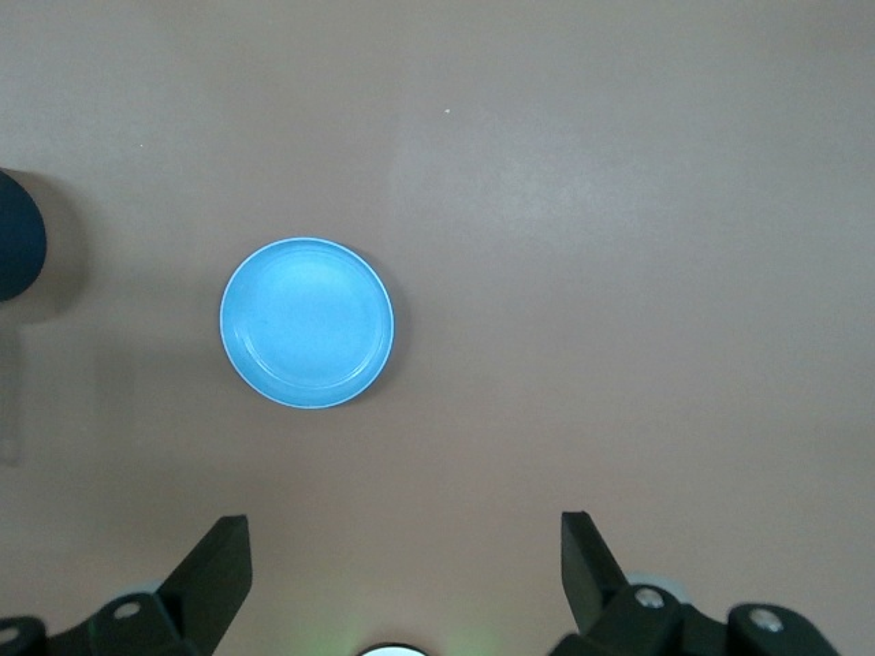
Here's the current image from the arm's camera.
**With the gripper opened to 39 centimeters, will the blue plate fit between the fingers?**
yes

